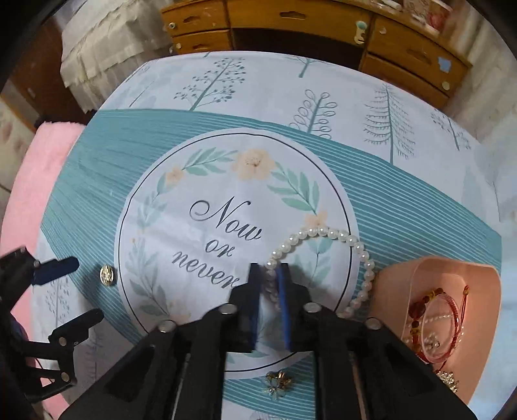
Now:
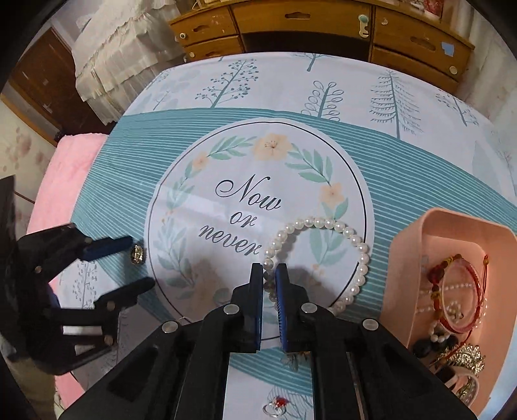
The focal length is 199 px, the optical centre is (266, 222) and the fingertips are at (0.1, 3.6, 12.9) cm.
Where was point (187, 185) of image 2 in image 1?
[159, 202]
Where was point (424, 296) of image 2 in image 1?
[405, 330]
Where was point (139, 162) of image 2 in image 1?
[110, 168]
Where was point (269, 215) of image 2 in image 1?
[249, 246]
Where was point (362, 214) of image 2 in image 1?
[347, 248]
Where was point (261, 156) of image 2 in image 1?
[242, 175]
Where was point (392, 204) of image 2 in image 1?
[379, 238]
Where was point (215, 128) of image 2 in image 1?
[192, 135]
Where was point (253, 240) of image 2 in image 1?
[230, 272]
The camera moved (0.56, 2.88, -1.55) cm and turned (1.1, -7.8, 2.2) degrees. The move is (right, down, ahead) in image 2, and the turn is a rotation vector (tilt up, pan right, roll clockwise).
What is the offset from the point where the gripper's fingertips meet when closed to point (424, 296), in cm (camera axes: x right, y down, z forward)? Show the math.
Match in image 1: (405, 330)
Lens distortion: too large to triangulate
Depth ≈ 11.7 cm
Right of the camera ≈ 13.1 cm
Down from the camera ≈ 6.1 cm
From the fingertips = (right, down, depth) − fingertips = (13.1, 6.1, 11.7) − (0.1, 3.6, 12.9) = (13.0, 2.5, -1.2) cm
Is that point where the fingertips would close? no
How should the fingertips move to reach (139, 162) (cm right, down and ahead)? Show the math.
Match in image 1: (110, 168)
Lens distortion: noticeable, but triangulation still works here
Corrected for the turn = (110, 168) rotated by (-1.1, 7.8, -2.2) degrees = (149, 182)
Shift in y = 182 − 162 = 20 px
Pixels from centre = 182 − 222 = -40 px
Depth = (focal length × move down − pixels from centre × move ahead) ÷ shift = (199 × 2.88 − (-40) × (-1.55)) ÷ 20 = (573.12 − 62) ÷ 20 = 511.12 ÷ 20 = 25.6 cm
Right of the camera ≈ -19.9 cm
Down from the camera ≈ -9.4 cm
From the fingertips = (right, down, depth) − fingertips = (-19.9, -9.4, 25.6) − (0.1, 3.6, 12.9) = (-20.0, -13.0, 12.7) cm
Is that point where the fingertips would close? no
